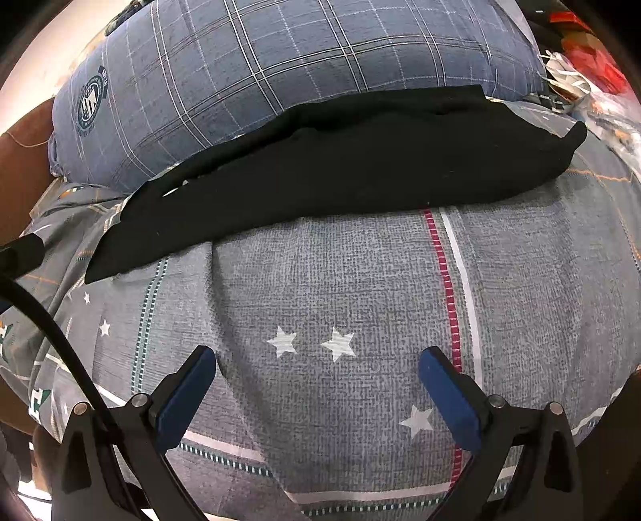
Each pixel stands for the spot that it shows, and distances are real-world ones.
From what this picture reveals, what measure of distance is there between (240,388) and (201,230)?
13.0 centimetres

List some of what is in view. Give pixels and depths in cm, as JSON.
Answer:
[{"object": "sheet", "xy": [361, 301], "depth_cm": 12.9}]

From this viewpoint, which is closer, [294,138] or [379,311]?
[379,311]

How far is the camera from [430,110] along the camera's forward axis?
0.193m

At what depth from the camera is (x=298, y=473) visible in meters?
0.094

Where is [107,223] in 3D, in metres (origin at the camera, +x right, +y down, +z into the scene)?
(-0.380, -0.097, 0.320)

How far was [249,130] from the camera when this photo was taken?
386mm

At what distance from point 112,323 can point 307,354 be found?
20.3cm

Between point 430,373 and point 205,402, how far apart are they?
12.5cm

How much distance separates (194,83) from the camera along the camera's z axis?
307mm

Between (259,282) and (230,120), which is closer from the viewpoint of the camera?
(259,282)

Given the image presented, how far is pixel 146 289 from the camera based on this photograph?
183mm

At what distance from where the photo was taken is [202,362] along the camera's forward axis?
9.6 centimetres

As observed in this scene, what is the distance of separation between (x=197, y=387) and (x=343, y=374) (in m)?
0.068

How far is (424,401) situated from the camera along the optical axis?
9.8 centimetres

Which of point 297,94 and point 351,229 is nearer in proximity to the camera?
point 351,229

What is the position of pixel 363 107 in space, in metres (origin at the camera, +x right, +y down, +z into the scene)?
(0.047, -0.172, 0.205)

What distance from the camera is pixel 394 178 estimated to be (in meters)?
0.149
